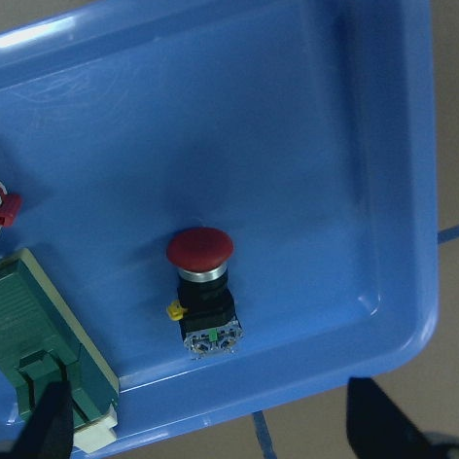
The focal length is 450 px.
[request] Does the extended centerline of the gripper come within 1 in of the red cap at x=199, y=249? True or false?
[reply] false
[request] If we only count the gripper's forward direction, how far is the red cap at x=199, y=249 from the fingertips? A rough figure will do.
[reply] The forward distance from the fingertips along the approach axis to the red cap at x=199, y=249 is 3 in.
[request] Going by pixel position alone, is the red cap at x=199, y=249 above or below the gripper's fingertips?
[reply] The red cap at x=199, y=249 appears above the gripper's fingertips in the camera image.
